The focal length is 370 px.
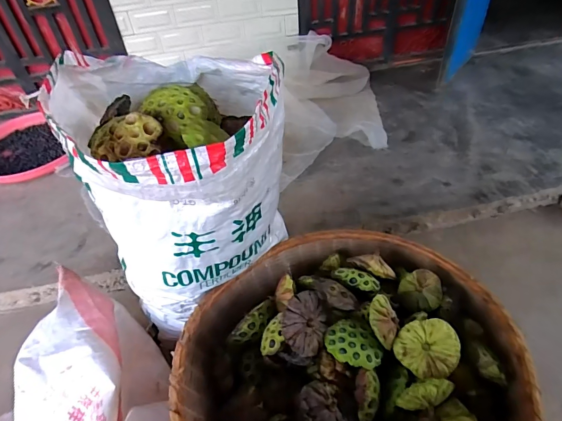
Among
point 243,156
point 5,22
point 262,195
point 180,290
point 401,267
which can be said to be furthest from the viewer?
point 5,22

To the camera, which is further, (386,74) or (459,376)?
(386,74)

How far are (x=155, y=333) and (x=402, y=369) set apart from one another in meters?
0.706

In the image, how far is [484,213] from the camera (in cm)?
130.2

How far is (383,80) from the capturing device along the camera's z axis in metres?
1.939

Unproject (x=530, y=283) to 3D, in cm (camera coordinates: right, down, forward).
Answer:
(75.6, 22.2, 111.3)

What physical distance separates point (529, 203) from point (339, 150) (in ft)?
2.341

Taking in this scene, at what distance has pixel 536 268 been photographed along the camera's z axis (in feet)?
3.689

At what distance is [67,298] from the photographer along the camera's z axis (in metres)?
0.896

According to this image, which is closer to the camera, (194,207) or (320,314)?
(194,207)

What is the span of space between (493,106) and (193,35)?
145.8 cm

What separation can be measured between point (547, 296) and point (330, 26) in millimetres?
1482

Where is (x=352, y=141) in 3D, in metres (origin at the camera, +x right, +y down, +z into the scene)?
(0.311, -0.301, 1.593)

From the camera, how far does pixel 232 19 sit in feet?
5.806

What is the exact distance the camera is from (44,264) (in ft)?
4.005

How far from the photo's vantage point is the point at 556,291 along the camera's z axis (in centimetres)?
106.8

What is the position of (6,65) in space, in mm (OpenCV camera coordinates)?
(-1312, -695, 1756)

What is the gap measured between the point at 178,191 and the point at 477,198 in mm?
1138

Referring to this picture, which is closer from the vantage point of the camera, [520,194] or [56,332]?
[56,332]

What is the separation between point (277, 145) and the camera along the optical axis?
23.41 inches

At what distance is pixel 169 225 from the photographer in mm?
543

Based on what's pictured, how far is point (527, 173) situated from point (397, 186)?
496 mm

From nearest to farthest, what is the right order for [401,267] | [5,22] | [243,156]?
1. [243,156]
2. [401,267]
3. [5,22]
